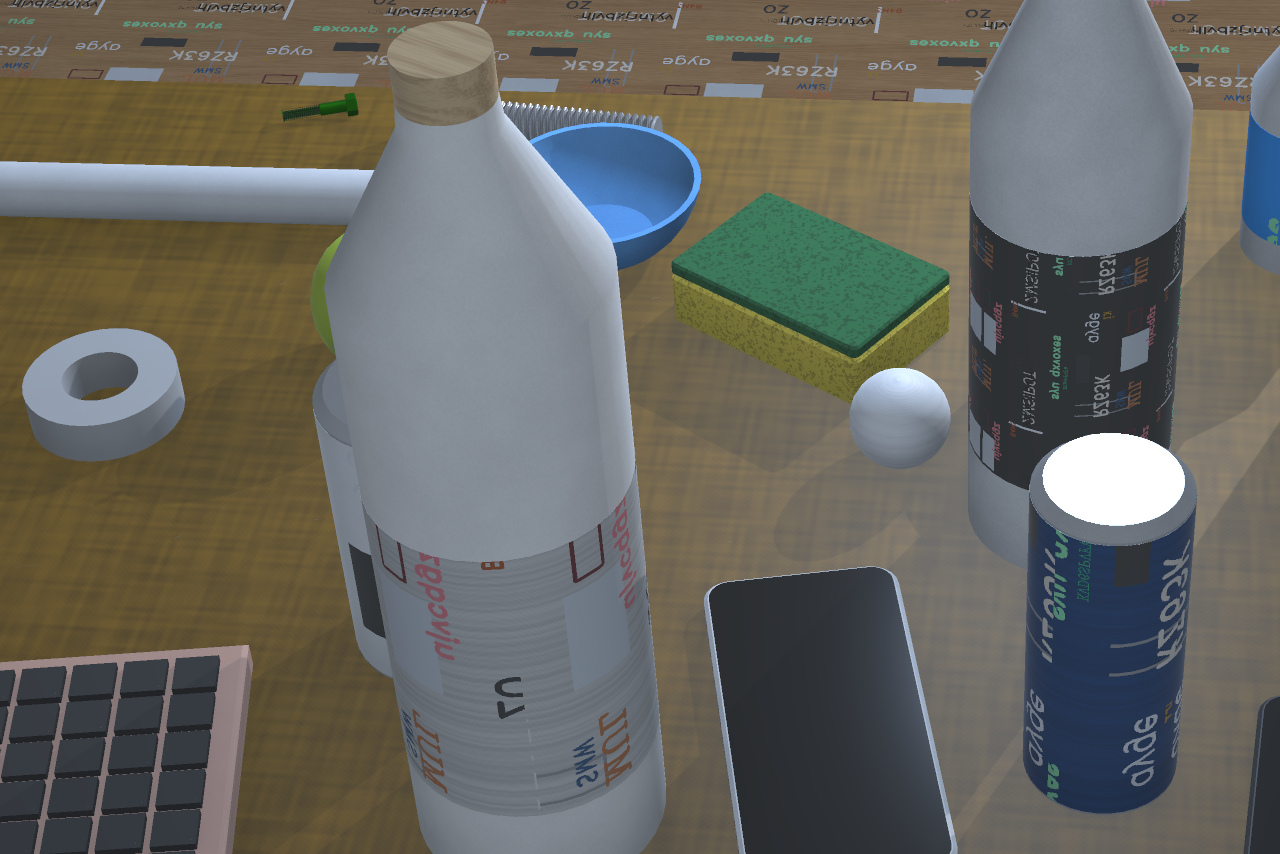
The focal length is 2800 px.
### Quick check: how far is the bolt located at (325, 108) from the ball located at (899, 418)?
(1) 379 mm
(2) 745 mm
1

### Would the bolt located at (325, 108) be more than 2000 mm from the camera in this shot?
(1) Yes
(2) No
2

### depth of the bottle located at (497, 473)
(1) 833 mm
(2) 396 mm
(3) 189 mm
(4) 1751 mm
1

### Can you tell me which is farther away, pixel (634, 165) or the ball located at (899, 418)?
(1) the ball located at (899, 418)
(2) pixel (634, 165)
2

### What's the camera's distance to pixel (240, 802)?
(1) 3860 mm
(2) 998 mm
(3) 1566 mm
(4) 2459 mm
2

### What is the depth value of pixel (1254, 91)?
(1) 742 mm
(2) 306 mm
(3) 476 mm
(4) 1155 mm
4

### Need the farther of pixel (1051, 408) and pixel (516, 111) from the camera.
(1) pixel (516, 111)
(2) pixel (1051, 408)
1

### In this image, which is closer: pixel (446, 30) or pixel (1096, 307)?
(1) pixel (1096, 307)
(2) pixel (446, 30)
2

